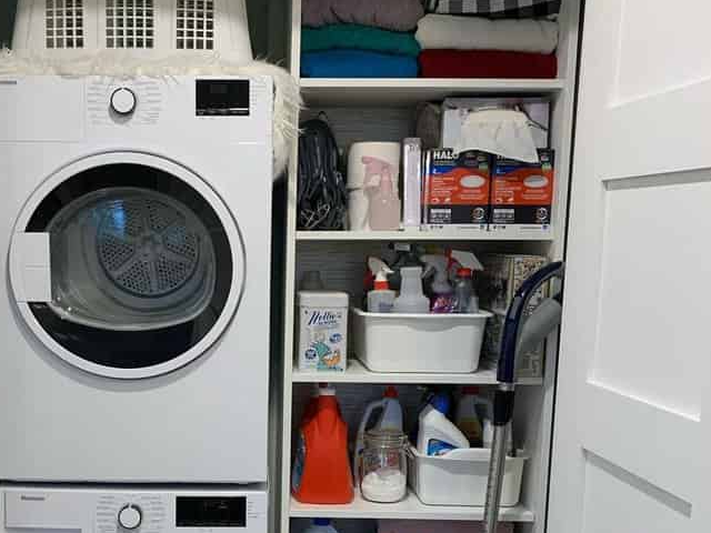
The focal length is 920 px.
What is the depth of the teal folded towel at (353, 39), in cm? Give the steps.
Edge pixels: (301, 37), (417, 41)
Real size ≈ 26.1 cm
Size in the image = sqrt((417 - 301)^2 + (41 - 37)^2) = 116 px
Distance = focal length * real size / size in the image = 920 * 26.1 / 116 = 207.0 cm
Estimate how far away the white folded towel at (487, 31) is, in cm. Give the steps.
Edge pixels: (415, 31), (558, 36)
Real size ≈ 31.9 cm
Size in the image = sqrt((558 - 415)^2 + (36 - 31)^2) = 143 px
Distance = focal length * real size / size in the image = 920 * 31.9 / 143 = 205.2 cm
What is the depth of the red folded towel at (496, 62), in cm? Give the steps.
Edge pixels: (419, 63), (557, 65)
Real size ≈ 31.0 cm
Size in the image = sqrt((557 - 419)^2 + (65 - 63)^2) = 138 px
Distance = focal length * real size / size in the image = 920 * 31.0 / 138 = 206.7 cm
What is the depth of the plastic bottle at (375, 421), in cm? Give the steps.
Edge pixels: (393, 386), (357, 481)
Real size ≈ 25.4 cm
Size in the image = sqrt((393 - 357)^2 + (481 - 386)^2) = 102 px
Distance = focal length * real size / size in the image = 920 * 25.4 / 102 = 229.1 cm
